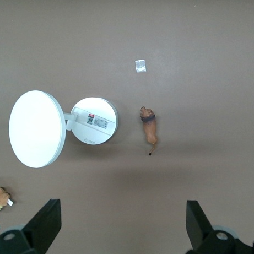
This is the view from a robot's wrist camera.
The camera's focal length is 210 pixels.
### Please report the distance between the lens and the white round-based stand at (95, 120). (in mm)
531 millimeters.

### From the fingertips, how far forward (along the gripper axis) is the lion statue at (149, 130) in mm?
341 millimeters.

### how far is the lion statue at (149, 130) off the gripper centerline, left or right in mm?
38 millimeters right.

